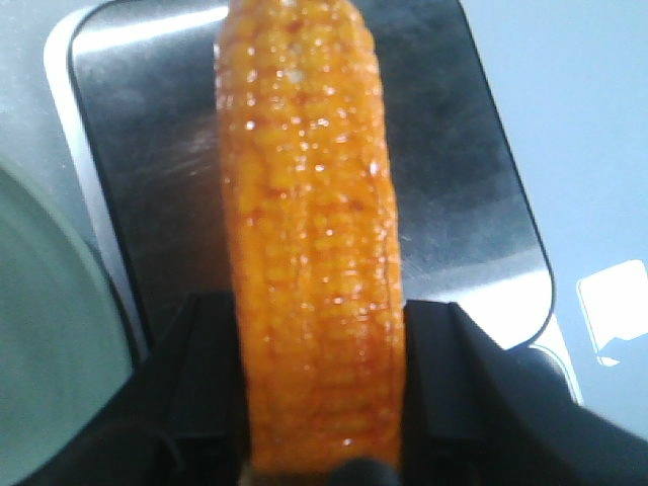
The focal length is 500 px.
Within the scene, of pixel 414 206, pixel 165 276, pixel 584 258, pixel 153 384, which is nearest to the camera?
pixel 153 384

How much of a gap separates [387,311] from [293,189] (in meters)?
0.03

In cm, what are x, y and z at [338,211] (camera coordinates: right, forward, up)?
(0.2, 8.9, 0.2)

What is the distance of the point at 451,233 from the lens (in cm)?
16.9

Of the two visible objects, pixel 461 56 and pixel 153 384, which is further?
pixel 461 56

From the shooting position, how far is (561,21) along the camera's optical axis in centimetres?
25.5

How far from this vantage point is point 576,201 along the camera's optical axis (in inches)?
9.47

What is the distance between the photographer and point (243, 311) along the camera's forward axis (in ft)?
0.29

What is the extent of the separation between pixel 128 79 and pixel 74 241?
48 millimetres

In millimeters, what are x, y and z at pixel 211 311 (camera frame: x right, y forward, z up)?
(-23, 102, -19)

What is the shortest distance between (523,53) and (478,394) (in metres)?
0.21

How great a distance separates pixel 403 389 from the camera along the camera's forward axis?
0.307ft

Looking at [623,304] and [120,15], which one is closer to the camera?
[120,15]

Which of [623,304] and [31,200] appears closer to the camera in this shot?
[31,200]

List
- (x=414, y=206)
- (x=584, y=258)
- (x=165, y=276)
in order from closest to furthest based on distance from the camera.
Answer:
1. (x=165, y=276)
2. (x=414, y=206)
3. (x=584, y=258)

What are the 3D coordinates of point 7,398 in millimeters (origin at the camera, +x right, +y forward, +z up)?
(-93, 146, -52)

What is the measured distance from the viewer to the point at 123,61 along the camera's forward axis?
5.58 inches

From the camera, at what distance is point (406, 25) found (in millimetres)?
176

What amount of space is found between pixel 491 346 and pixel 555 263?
0.16m

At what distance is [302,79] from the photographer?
0.09 m

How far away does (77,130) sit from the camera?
0.14 meters
